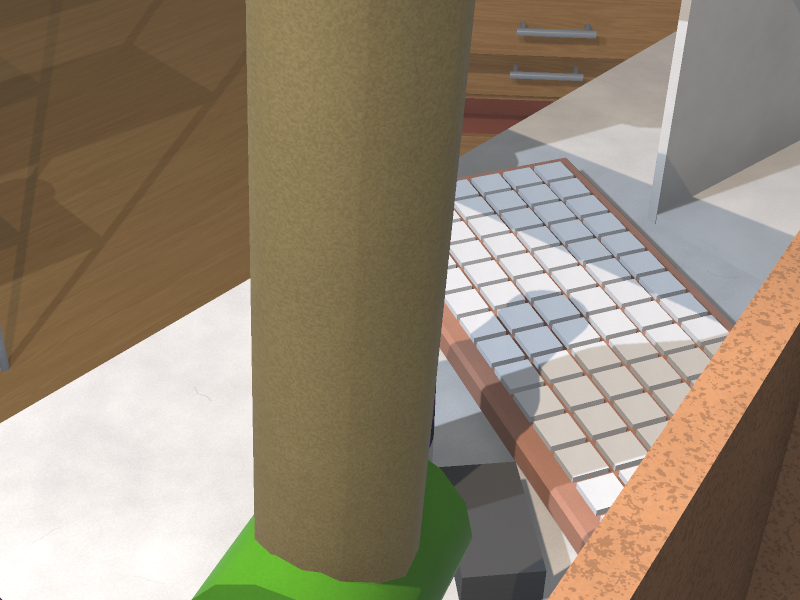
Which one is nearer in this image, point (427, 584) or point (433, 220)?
point (433, 220)

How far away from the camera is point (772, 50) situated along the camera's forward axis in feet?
2.177

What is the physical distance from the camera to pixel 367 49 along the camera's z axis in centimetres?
21.4

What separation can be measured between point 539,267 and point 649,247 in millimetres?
63

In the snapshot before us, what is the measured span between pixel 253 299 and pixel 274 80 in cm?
5.7

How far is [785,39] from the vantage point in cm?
66.7

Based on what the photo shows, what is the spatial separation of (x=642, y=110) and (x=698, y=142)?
122mm

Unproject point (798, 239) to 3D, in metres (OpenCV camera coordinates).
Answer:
(0.082, -0.012, 0.252)

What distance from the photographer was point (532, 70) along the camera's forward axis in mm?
1915

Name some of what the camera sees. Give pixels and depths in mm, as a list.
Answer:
- block [497,535]: 460 mm

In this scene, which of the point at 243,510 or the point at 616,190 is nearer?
the point at 243,510

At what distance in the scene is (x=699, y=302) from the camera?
1.918 feet

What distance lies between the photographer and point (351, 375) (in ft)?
0.849

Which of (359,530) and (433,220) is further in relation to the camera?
(359,530)

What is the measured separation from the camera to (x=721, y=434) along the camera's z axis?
0.204 metres

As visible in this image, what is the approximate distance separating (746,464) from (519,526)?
0.240m

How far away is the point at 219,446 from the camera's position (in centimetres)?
51.9

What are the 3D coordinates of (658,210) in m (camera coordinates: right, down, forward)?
(0.139, -0.048, 0.662)
